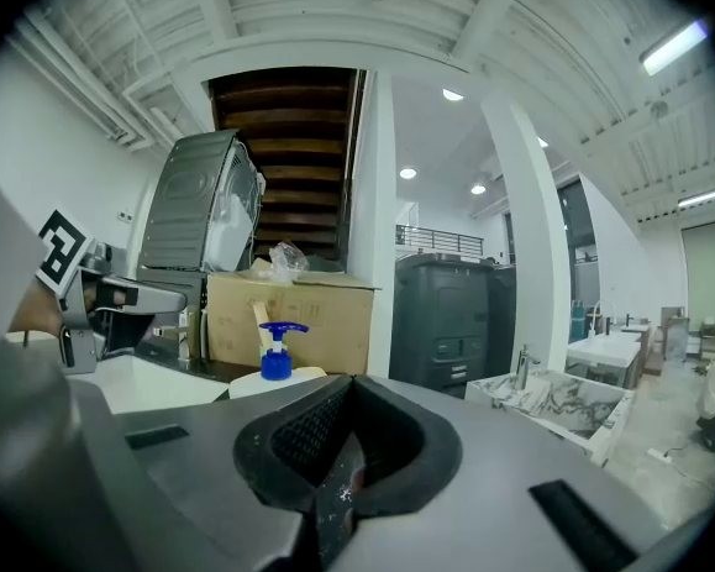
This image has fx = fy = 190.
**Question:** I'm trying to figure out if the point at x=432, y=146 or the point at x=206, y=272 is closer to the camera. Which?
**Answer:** point at x=206, y=272

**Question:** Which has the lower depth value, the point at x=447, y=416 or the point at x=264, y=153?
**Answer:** point at x=447, y=416

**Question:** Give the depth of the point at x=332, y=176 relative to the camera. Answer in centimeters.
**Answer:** 175.2

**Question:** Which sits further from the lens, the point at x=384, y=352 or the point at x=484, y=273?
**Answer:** point at x=484, y=273

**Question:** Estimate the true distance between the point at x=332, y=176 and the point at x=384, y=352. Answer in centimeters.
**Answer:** 176.9

